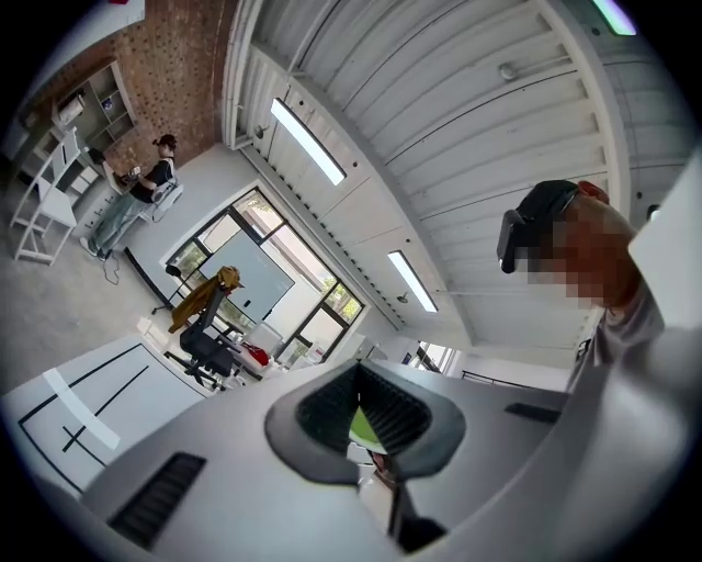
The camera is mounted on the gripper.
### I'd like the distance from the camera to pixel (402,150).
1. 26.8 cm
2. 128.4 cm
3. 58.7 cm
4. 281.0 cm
2

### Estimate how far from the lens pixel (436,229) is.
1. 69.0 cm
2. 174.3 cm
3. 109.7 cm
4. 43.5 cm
2

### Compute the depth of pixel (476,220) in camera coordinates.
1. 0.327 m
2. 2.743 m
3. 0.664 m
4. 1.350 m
4

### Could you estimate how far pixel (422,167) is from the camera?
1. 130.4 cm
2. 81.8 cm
1

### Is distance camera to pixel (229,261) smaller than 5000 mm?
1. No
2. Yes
2

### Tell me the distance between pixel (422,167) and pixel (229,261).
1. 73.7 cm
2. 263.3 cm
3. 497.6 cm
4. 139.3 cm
2

